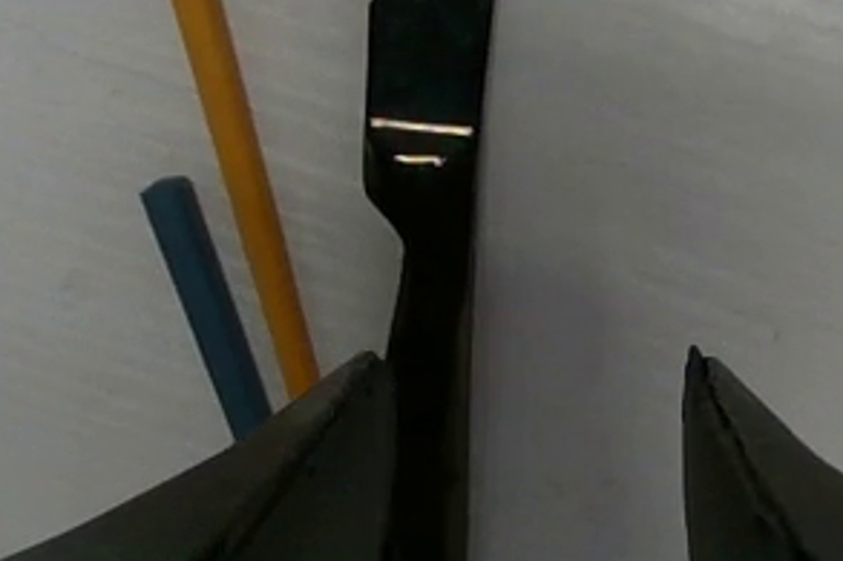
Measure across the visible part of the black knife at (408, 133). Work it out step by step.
Real size ≈ 1.9 cm
Opposite edges: (362, 131), (480, 138)
Size in pixels = sqrt((480 - 362)^2 + (138 - 131)^2) = 118 px
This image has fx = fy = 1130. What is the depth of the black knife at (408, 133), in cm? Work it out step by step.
Distance = focal length * real size / size in pixels = 1130 * 1.9 / 118 = 18.2 cm
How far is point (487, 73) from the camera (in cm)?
18.3
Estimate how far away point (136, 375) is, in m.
0.20
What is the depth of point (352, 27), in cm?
18.0
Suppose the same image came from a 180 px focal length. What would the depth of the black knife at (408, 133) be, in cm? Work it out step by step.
Distance = focal length * real size / size in pixels = 180 * 1.9 / 118 = 2.9 cm
